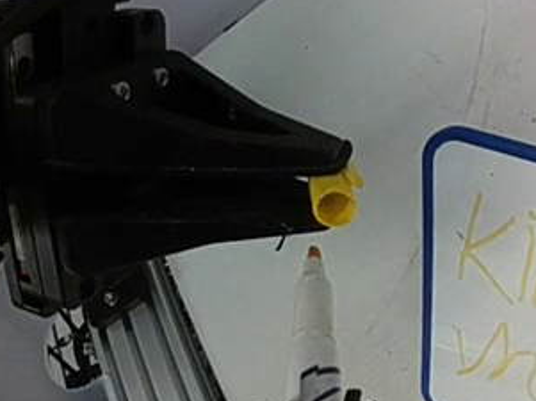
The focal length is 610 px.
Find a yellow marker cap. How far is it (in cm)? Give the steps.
Location: (332, 193)
Opposite edges: (331, 177), (348, 224)
Apparent span = sqrt((348 - 331)**2 + (224 - 177)**2) = 50 px
Real span ~ 1.3 cm
Distance from the camera = focal length * real span / apparent span = 610 * 1.3 / 50 = 15.9 cm
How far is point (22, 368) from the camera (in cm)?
55.3
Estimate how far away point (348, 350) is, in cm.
43.3
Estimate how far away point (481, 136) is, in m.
0.256
